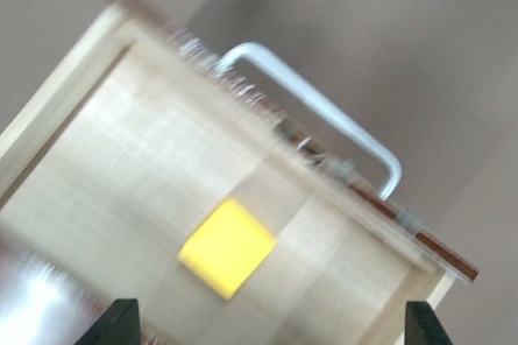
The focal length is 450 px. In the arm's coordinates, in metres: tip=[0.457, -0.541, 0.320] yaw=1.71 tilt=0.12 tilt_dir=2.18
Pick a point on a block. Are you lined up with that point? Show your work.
Block: at (227, 246)
Spot straight below the gripper: (261, 233)
Error right in the picture ~ -0.025 m
Error up in the picture ~ -0.008 m
Picture right, in the arm's axes = (cos(yaw), sin(yaw)) = (cos(1.71), sin(1.71)) = (-0.139, 0.990)
Picture up, in the arm's axes = (-sin(yaw), cos(yaw)) = (-0.990, -0.139)
Move = error right * picture right + error up * picture up = -0.025 * (-0.139, 0.990) + (-0.008) * (-0.990, -0.139) = (0.011, -0.024) m
Goal = tip + move = (0.457, -0.541) + (0.011, -0.024) = (0.468, -0.565) m
Length of the move = sqrt(0.011**2 + (-0.024)**2) = 0.026 m
Lined up (within 0.02 m)? 0.026 >= 0.02, so no
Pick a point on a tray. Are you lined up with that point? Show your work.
Tray: at (98, 184)
Spot straight below the gripper: (261, 233)
Error right in the picture ~ -0.118 m
Error up in the picture ~ 0.039 m
Picture right, in the arm's axes = (cos(yaw), sin(yaw)) = (cos(1.71), sin(1.71)) = (-0.139, 0.990)
Picture up, in the arm's axes = (-sin(yaw), cos(yaw)) = (-0.990, -0.139)
Move = error right * picture right + error up * picture up = -0.118 * (-0.139, 0.990) + 0.039 * (-0.990, -0.139) = (-0.022, -0.122) m
Goal = tip + move = (0.457, -0.541) + (-0.022, -0.122) = (0.435, -0.663) m
Length of the move = sqrt((-0.022)**2 + (-0.122)**2) = 0.124 m
Lined up (within 0.02 m)? 0.124 >= 0.02, so no
